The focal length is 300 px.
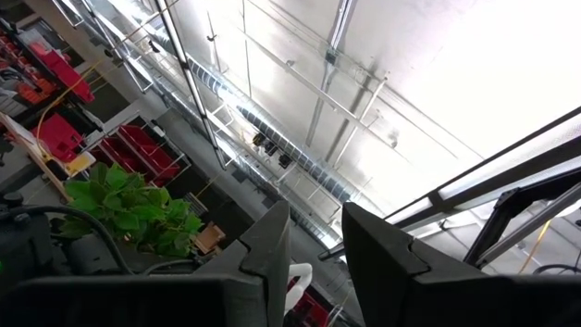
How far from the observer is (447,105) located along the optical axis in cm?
235.1

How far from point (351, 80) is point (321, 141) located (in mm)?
1345

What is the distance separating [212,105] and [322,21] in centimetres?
296.0

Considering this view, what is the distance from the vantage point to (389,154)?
3.334 metres

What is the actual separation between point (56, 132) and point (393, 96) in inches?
113.70

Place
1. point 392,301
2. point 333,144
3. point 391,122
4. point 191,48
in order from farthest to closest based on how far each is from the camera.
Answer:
point 191,48 > point 333,144 > point 391,122 > point 392,301

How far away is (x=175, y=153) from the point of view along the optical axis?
17.361 feet

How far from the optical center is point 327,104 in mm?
3258

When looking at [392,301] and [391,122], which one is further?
[391,122]

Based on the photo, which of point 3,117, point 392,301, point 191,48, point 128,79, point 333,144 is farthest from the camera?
point 128,79

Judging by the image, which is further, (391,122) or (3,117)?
(391,122)

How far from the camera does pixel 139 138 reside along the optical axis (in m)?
5.120

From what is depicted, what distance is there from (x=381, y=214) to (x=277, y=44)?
2.628 meters

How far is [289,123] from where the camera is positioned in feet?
14.399

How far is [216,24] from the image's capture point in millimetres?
3672

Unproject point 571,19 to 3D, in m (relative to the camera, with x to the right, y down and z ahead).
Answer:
(1.396, -0.713, 1.484)

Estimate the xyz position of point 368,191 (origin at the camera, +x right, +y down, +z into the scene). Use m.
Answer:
(1.111, 0.395, 4.247)

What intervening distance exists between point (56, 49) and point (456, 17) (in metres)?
3.119

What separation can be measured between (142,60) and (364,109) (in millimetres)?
4142

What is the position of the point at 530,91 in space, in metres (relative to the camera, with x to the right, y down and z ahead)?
(1.501, -0.451, 1.851)

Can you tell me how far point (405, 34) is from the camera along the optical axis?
2.135 m

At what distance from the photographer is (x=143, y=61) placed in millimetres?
5204

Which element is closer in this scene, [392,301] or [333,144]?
[392,301]
